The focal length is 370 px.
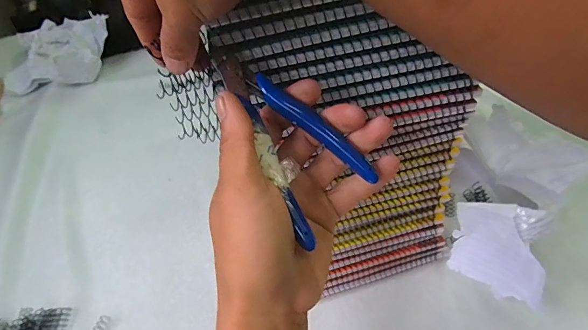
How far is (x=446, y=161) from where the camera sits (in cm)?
34.9

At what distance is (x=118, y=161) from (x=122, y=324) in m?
0.291

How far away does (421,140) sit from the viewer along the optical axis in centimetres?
32.4

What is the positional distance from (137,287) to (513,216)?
0.437 meters

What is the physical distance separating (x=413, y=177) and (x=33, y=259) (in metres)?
0.507

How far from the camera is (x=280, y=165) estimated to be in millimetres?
196

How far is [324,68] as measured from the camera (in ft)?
0.829

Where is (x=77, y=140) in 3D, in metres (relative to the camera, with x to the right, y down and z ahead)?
(-0.395, -0.045, 0.681)

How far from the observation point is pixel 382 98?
0.279 m

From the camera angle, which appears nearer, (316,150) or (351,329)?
(316,150)

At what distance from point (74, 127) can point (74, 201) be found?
194 mm

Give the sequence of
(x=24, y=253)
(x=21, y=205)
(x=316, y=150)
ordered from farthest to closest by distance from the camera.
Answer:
(x=21, y=205), (x=24, y=253), (x=316, y=150)

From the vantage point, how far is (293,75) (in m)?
0.252

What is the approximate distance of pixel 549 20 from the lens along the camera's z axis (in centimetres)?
12.5

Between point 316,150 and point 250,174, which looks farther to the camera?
point 316,150

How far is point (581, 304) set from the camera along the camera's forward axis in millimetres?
392

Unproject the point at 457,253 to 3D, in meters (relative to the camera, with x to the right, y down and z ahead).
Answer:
(0.184, 0.099, 0.419)

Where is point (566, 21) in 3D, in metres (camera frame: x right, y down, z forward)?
(0.091, -0.048, 0.125)

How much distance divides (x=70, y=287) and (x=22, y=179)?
262 millimetres

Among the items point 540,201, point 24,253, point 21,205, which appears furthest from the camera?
point 21,205

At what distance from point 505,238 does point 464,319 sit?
0.101m

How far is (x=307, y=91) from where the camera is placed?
216 millimetres

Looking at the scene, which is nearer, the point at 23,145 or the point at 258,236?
the point at 258,236
